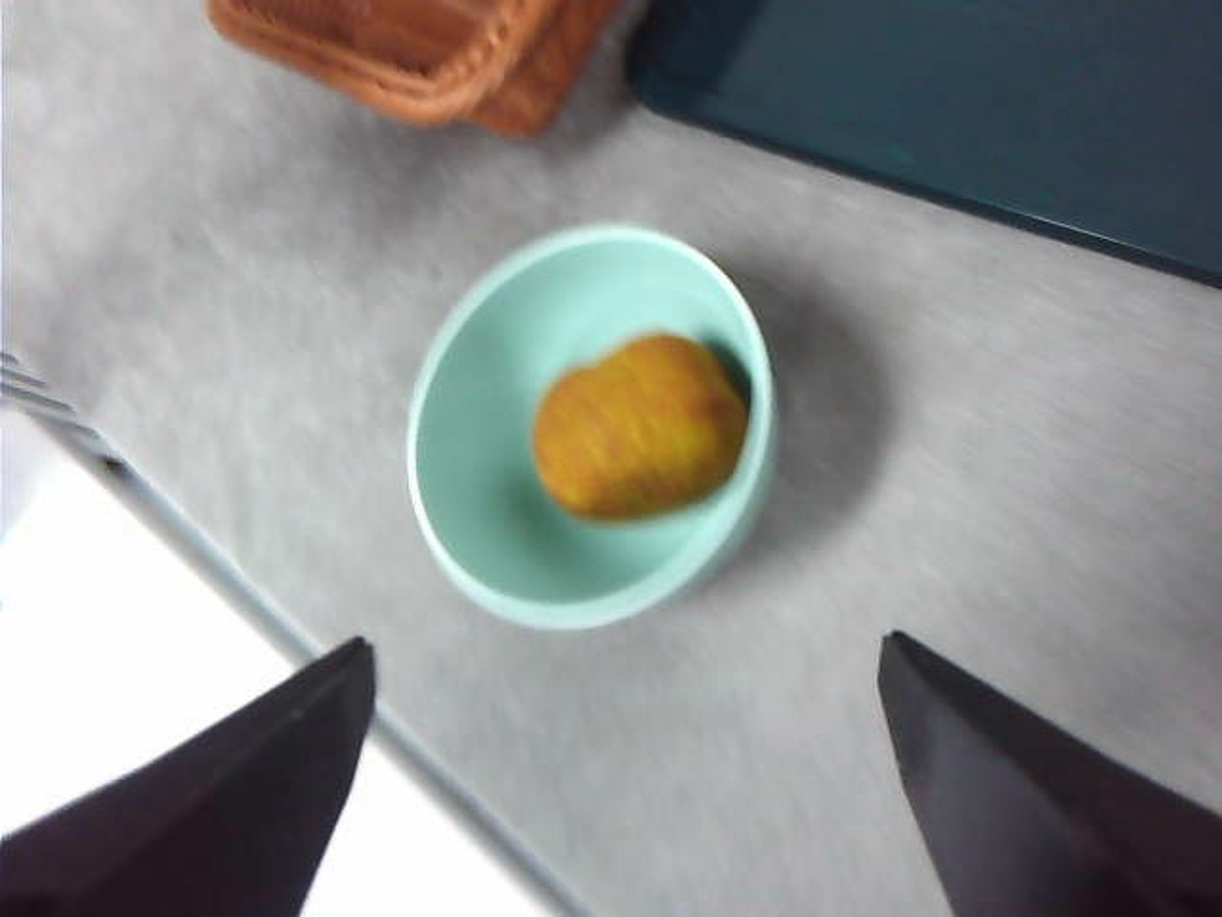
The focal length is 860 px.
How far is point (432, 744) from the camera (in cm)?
30.8
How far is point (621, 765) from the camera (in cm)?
27.7
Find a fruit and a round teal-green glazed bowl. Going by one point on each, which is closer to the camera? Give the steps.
Fruit: pixel (642, 428), depth ≈ 25.7 cm
Round teal-green glazed bowl: pixel (583, 291), depth ≈ 29.4 cm
Depths: 25.7 < 29.4
Closer: fruit
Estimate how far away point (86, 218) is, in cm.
49.2
